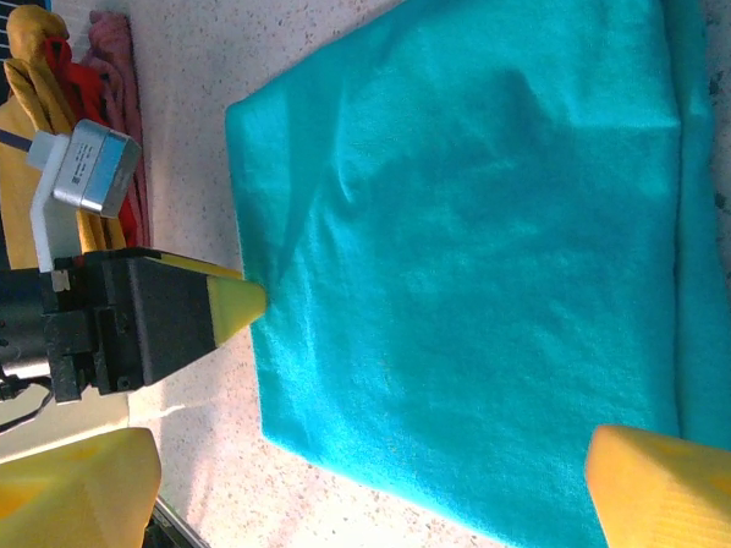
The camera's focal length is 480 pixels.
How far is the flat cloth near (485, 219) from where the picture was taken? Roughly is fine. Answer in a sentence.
The flat cloth near (485, 219) lies at roughly 0.16 meters from the camera.
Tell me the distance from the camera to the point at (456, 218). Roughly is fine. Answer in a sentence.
The distance between the lens and the point at (456, 218) is 0.16 meters.
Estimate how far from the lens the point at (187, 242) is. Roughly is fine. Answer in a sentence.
The camera is separated from the point at (187, 242) by 0.39 meters.
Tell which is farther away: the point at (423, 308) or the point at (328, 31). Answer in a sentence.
Looking at the point at (423, 308) and the point at (328, 31), the one further back is the point at (328, 31).
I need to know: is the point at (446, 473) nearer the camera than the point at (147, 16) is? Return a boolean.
True
